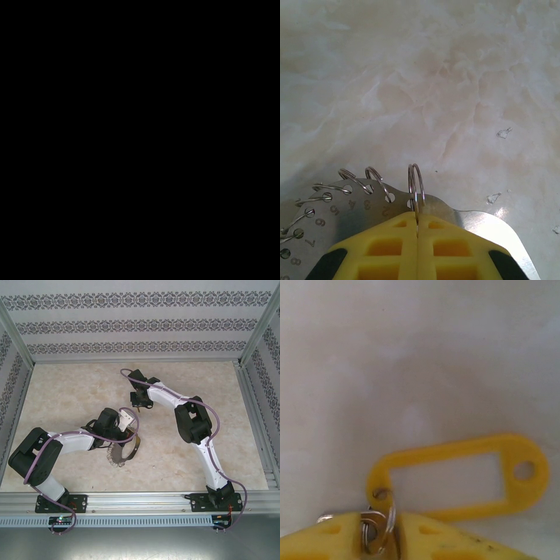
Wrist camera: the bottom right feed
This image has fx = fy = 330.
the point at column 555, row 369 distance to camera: 90 mm
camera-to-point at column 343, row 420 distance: 92 mm
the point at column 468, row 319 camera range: 88 mm
